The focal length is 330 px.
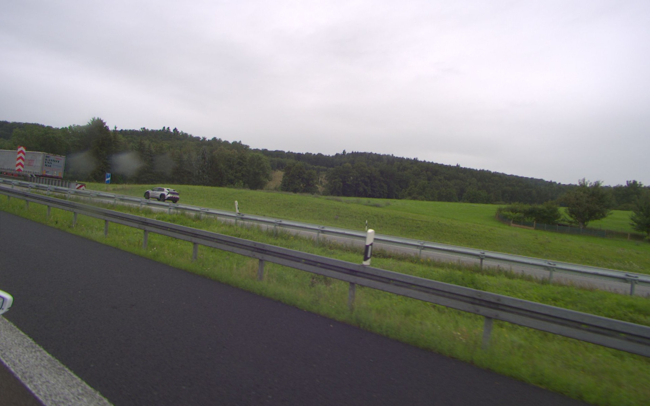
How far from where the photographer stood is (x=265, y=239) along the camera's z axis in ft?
37.5

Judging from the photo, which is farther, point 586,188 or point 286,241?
point 586,188

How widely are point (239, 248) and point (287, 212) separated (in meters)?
31.8

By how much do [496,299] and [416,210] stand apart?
3880cm

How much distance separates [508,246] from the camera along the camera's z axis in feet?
91.6

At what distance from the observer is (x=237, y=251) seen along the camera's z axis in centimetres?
665

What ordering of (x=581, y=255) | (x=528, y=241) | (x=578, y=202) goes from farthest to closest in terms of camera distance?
1. (x=578, y=202)
2. (x=528, y=241)
3. (x=581, y=255)

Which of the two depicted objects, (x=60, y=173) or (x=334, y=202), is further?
(x=60, y=173)

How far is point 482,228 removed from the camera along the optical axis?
105ft

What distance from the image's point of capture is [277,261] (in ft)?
20.0

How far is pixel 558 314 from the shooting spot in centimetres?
635

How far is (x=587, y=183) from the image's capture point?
45.5 meters

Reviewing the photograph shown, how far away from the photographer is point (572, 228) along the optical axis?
41387 mm

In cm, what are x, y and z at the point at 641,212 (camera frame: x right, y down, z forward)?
(4225, 12, 4489)

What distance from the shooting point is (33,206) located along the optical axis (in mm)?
12254

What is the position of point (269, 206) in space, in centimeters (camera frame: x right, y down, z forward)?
(-694, -68, 4074)

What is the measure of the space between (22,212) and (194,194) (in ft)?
119

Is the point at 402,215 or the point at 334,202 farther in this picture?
the point at 334,202

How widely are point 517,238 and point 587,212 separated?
20.2 meters

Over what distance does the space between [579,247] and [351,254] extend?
26.7m

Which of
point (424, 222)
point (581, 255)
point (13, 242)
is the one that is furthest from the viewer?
point (424, 222)

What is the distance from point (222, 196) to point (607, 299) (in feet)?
143

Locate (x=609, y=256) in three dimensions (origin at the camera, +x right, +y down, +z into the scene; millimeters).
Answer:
(21807, 3328, 25756)
